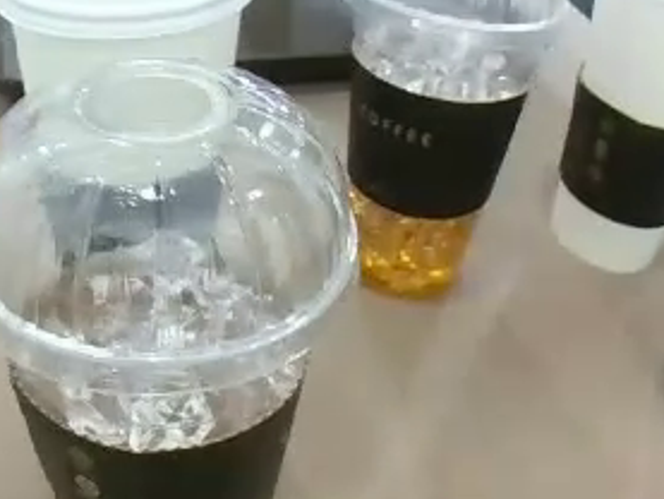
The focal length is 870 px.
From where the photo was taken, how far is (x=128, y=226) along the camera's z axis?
0.166 meters

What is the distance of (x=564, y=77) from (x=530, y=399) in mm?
323

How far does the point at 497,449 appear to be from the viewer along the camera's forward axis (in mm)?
340

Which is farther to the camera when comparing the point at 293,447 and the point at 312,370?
the point at 312,370

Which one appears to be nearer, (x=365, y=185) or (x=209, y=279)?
(x=209, y=279)

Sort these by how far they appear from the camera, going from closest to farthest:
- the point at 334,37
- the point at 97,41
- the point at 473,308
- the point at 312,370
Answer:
the point at 97,41 < the point at 312,370 < the point at 473,308 < the point at 334,37

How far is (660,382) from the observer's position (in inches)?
14.98

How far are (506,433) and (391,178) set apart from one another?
0.375 ft

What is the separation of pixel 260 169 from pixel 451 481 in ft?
0.622

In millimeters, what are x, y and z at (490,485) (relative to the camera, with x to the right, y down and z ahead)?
(63, 90, 326)

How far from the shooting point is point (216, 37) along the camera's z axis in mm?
276

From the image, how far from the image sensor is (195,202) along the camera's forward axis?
0.560 ft

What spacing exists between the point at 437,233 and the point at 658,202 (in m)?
0.121

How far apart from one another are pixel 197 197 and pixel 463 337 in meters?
0.239

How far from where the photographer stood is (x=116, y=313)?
0.521ft

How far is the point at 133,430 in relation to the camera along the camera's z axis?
6.95 inches

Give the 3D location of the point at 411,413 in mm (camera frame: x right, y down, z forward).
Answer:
(33, 66, 350)

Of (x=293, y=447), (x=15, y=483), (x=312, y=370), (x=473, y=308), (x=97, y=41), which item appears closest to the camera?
(x=97, y=41)

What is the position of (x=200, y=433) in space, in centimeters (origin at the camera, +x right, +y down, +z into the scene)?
(-2.8, 4.0, 18.3)

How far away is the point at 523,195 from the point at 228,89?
0.323 m

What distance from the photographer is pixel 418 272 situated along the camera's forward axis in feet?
1.292

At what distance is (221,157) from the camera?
0.582 feet

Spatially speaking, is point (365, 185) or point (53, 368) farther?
point (365, 185)
